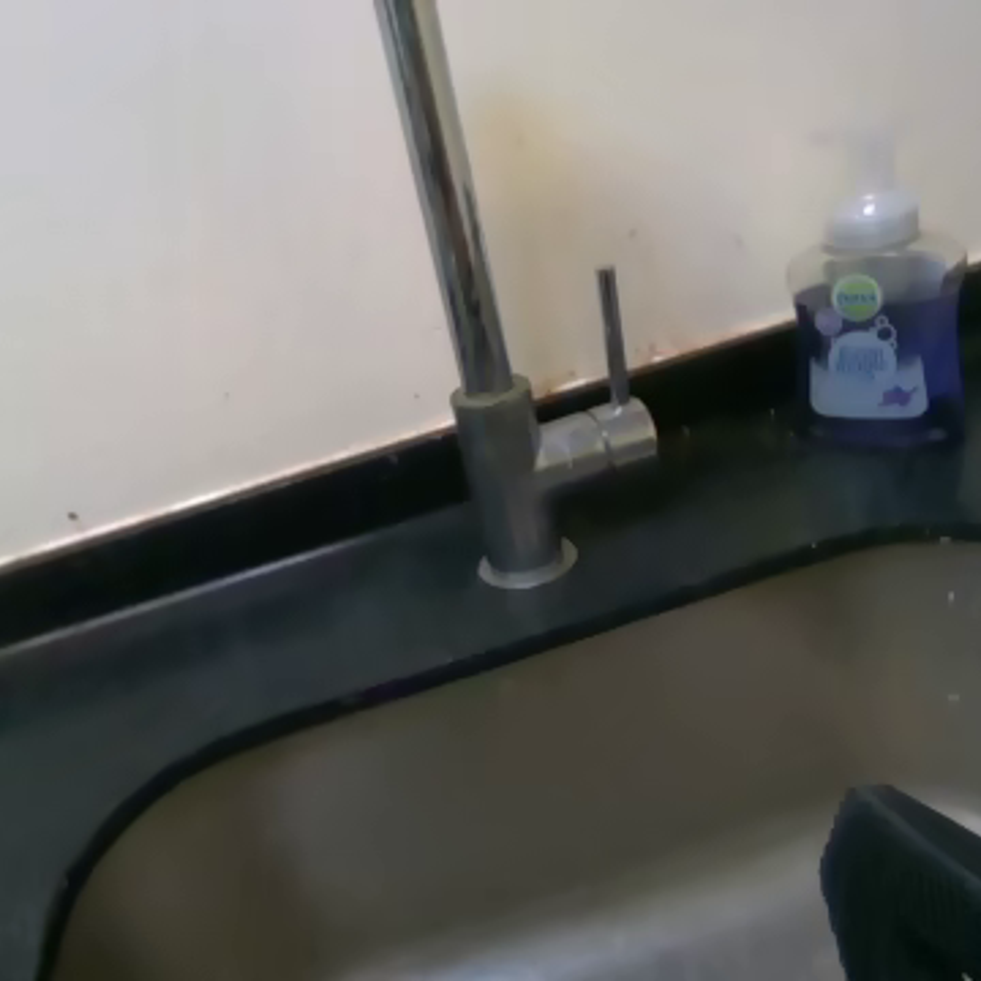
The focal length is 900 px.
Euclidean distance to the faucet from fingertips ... 31 cm
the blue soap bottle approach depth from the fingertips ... 37 cm
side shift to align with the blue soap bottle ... right 23 cm
